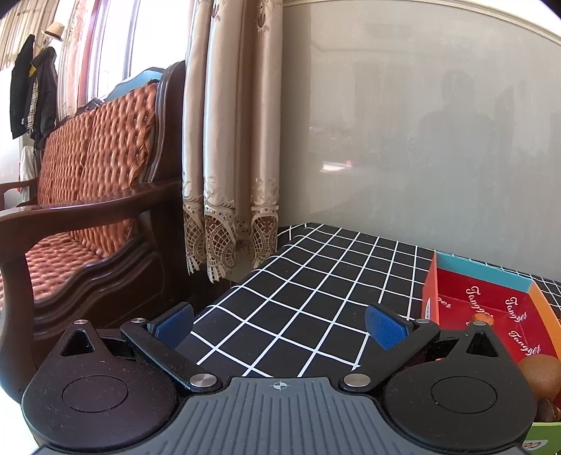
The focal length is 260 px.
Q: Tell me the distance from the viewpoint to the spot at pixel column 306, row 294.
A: 30.3 cm
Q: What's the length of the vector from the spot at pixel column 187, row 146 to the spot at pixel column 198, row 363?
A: 41.6 cm
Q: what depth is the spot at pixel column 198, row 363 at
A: 19.6 cm
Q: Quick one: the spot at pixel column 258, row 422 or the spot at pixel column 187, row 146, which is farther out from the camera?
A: the spot at pixel column 187, row 146
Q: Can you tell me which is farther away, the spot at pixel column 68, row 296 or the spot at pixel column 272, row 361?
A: the spot at pixel column 68, row 296
